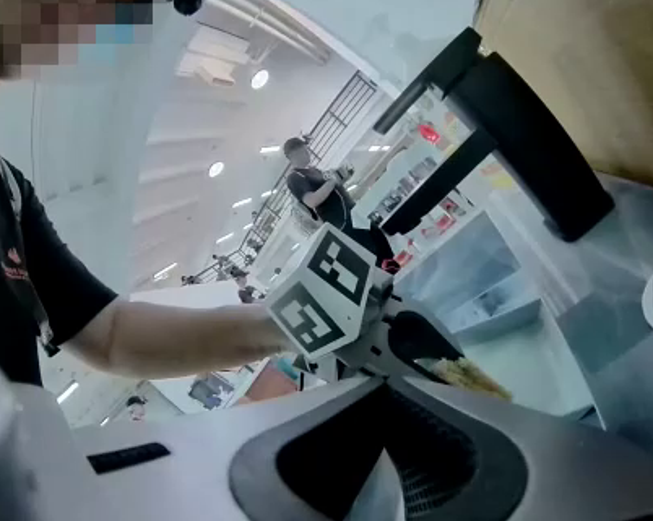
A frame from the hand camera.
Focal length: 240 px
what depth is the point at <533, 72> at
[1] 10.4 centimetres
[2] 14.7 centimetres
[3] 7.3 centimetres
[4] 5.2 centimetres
[2] 14.7 centimetres
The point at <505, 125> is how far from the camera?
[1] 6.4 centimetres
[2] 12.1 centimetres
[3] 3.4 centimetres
[2] 12.1 centimetres
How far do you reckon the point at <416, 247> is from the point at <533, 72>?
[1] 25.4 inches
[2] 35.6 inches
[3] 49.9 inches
[2] 35.6 inches
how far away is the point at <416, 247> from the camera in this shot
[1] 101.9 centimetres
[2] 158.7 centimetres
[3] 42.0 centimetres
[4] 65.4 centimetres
[1] 101.9 centimetres
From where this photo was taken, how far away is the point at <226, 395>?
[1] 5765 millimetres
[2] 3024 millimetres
[2] 3024 millimetres
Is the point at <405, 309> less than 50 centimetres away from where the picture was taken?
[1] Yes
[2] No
[1] Yes
